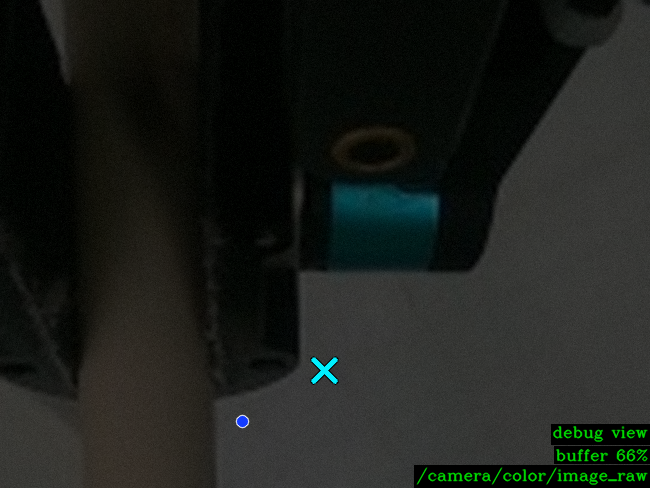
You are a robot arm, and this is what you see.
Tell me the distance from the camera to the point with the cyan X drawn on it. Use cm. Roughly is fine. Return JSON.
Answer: {"answer_cm": 23}
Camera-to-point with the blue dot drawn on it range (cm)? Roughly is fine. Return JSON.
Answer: {"answer_cm": 24}
